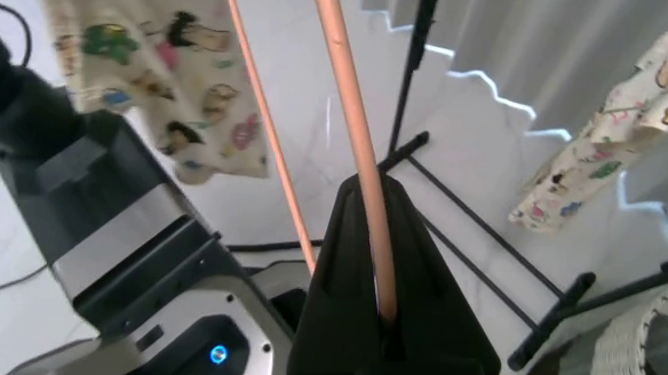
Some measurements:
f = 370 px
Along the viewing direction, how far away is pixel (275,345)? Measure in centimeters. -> 34.1 cm from the camera.
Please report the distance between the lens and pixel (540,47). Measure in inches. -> 48.6 in or so.
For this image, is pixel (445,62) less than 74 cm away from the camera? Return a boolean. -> False
